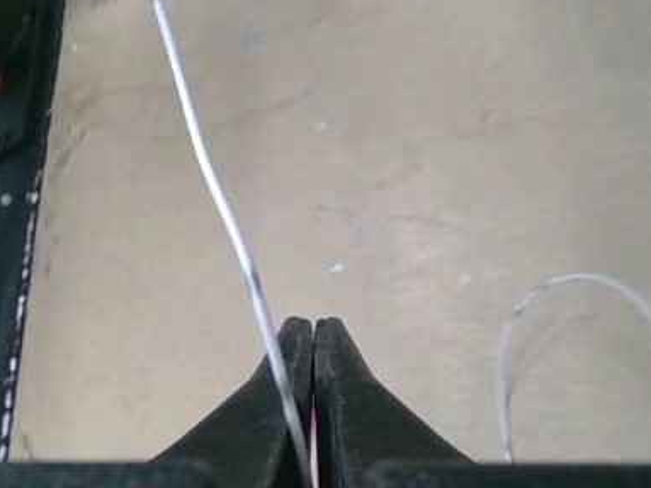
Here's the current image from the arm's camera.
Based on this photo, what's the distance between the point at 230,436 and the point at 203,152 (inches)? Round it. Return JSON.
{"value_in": 12}
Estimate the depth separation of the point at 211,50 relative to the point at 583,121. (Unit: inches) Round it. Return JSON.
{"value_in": 6}
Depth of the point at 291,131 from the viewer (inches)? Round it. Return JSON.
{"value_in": 14}
